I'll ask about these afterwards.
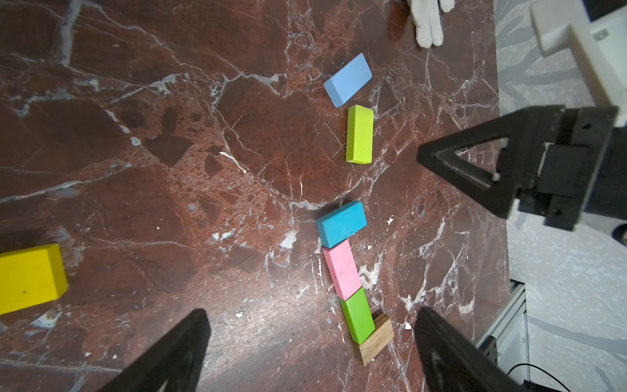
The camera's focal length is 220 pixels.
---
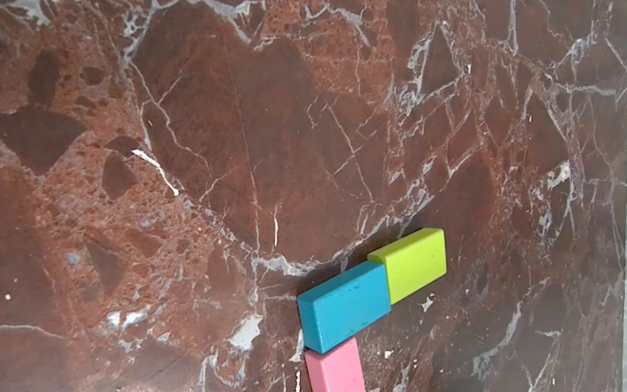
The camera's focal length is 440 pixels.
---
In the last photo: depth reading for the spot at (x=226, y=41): 21 centimetres.
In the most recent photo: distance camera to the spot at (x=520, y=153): 42 centimetres.
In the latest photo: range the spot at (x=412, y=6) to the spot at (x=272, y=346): 22 centimetres.
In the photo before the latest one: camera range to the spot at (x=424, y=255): 36 centimetres.
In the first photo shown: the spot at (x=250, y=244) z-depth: 21 centimetres.
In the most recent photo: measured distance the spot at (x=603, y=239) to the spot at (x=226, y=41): 51 centimetres.
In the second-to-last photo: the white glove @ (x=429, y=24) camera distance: 34 centimetres.
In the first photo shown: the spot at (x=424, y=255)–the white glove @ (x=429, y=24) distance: 34 centimetres.
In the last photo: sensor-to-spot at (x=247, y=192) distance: 22 centimetres.
